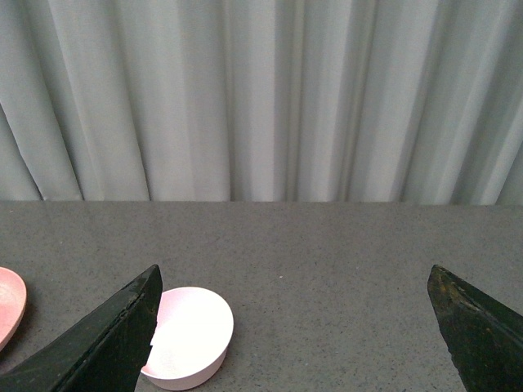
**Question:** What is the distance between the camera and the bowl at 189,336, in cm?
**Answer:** 41.3 cm

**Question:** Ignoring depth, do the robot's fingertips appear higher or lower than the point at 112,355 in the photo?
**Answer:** higher

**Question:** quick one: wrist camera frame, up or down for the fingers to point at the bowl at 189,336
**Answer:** down

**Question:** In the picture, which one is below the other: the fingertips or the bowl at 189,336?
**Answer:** the bowl at 189,336

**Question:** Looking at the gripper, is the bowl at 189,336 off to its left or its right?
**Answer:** left

